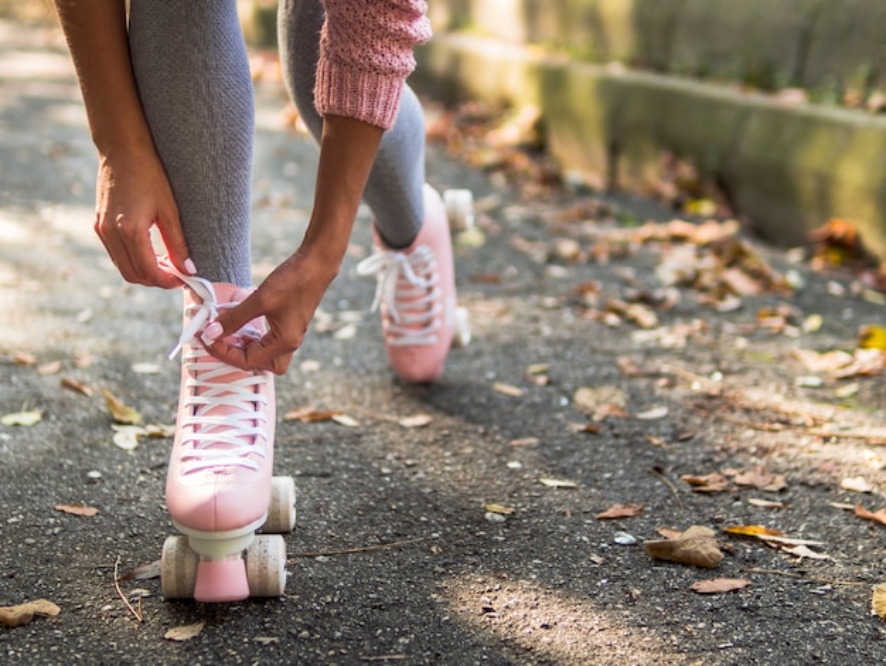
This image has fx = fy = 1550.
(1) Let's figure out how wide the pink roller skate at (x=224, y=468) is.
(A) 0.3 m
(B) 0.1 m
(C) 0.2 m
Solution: B
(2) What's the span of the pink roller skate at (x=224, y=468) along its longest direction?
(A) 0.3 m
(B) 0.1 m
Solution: A
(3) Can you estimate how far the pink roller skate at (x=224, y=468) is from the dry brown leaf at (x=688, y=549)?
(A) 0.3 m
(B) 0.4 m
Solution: B
